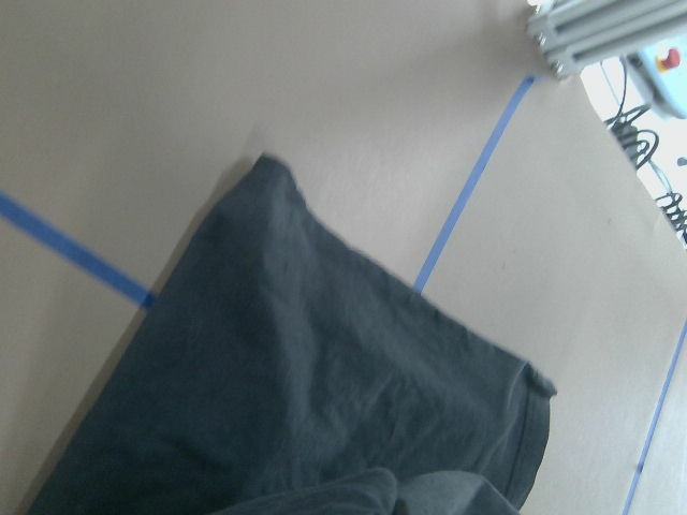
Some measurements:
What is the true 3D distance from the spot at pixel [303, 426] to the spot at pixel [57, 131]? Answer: approx. 22.4 cm
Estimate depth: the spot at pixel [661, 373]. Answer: approx. 59.0 cm
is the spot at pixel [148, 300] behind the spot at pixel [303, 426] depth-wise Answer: no
